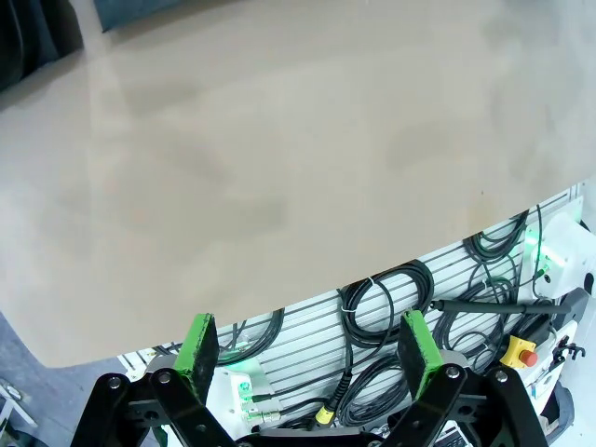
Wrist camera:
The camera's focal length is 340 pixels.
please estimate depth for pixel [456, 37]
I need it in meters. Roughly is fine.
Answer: Roughly 0.28 m
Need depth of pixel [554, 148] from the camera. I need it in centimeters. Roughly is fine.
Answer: Roughly 36 cm
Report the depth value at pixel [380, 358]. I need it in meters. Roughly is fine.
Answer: Roughly 0.61 m
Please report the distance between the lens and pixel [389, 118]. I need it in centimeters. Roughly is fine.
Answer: Roughly 30 cm
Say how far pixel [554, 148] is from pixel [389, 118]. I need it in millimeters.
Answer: Roughly 277 mm
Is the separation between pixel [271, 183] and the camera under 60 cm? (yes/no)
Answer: Yes
